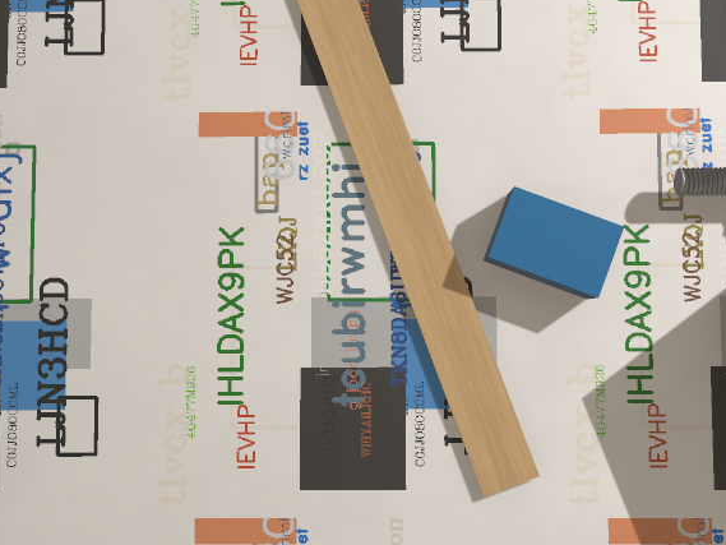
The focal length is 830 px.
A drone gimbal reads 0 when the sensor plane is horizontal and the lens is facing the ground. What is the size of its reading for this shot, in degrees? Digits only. 4
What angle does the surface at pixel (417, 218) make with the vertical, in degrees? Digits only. 90
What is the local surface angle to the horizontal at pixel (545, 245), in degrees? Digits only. 0
